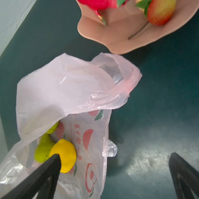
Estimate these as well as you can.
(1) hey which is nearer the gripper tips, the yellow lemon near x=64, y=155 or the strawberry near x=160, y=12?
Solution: The strawberry
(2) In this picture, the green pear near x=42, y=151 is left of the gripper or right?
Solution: Left
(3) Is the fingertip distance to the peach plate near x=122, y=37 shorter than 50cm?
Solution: Yes
